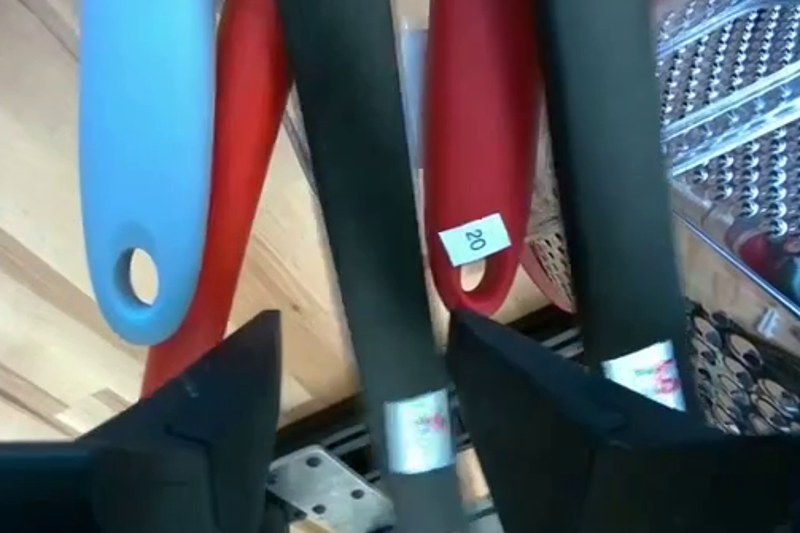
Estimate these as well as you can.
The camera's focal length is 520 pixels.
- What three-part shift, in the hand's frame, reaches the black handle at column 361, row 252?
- Go 0.2 inches left, 0.9 inches up and 0.4 inches back.
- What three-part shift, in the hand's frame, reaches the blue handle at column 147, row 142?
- Go 1.6 inches left, 1.6 inches up and 0.4 inches back.
